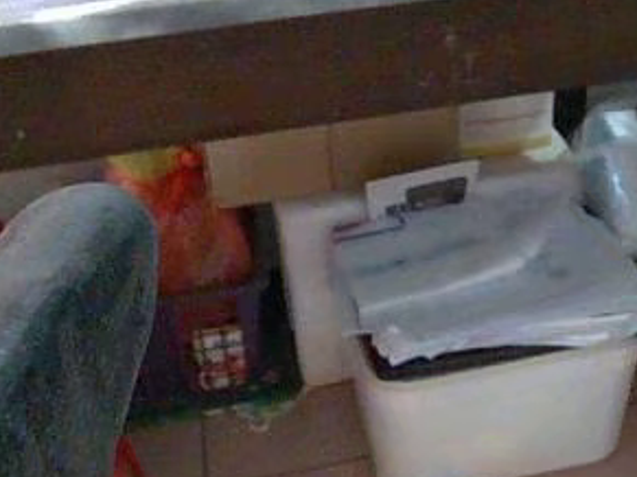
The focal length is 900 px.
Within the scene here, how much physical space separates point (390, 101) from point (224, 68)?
95mm

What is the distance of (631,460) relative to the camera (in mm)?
1062

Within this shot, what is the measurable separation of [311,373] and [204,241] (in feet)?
0.76

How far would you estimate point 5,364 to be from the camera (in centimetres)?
6.8

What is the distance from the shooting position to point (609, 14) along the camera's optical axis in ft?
1.57

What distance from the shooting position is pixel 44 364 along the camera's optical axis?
7.2 cm

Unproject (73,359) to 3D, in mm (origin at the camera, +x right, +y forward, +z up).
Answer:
(-21, 78, -10)

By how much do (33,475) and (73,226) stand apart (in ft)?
0.09

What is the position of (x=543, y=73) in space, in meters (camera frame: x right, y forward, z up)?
(0.131, 0.505, 0.096)

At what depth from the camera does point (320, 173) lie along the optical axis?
1.04m

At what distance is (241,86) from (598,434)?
2.419 feet

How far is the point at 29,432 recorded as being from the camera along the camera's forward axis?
0.07 metres

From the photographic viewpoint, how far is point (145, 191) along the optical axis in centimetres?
107.5

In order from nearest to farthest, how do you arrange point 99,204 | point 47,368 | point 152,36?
point 47,368
point 99,204
point 152,36

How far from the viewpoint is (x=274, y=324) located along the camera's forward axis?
1.20m

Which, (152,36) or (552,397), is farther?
(552,397)

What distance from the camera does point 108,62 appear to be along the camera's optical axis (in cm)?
46.1

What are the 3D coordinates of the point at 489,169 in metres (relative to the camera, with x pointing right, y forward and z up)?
(0.214, 1.096, 0.086)

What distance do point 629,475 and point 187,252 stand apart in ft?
1.96

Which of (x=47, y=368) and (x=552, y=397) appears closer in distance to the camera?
(x=47, y=368)

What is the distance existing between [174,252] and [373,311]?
0.998 ft

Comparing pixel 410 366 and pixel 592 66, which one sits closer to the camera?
pixel 592 66

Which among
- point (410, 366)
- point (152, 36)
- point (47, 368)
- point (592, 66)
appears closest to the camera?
point (47, 368)
